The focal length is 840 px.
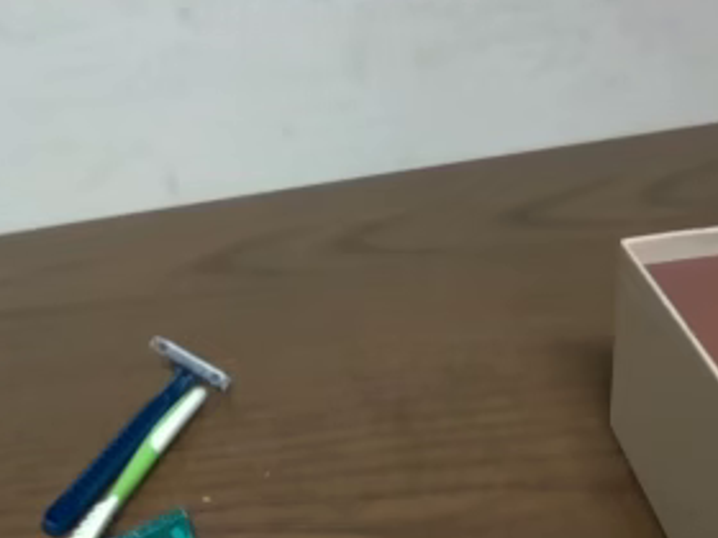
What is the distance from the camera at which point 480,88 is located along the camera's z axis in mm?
608

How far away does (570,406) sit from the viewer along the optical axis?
1.231 feet

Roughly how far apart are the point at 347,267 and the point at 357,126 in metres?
0.141

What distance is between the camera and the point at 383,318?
45.8 centimetres

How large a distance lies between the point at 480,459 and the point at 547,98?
13.71 inches

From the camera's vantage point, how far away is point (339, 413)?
0.390m

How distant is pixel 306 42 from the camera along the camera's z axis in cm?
57.5

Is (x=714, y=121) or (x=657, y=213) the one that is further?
(x=714, y=121)

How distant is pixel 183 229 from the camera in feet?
1.926

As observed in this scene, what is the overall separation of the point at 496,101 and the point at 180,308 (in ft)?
0.918

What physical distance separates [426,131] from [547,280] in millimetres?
189

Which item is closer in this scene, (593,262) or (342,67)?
(593,262)

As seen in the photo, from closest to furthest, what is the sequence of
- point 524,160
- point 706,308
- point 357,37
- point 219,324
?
point 706,308, point 219,324, point 357,37, point 524,160

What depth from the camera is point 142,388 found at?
42.5 cm

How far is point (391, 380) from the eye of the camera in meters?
0.408

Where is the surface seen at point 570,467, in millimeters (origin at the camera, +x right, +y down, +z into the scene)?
(88, 83, 342)

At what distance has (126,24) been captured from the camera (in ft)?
1.819

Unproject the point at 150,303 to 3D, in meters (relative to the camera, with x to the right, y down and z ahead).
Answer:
(-0.125, 0.021, 0.501)

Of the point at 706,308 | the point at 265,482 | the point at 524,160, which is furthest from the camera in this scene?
the point at 524,160

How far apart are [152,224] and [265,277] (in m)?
0.133

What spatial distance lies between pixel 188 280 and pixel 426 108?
0.217 meters

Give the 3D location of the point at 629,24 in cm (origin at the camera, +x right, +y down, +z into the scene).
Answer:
(19.4, -17.5, 59.9)

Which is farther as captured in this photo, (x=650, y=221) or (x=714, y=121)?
(x=714, y=121)
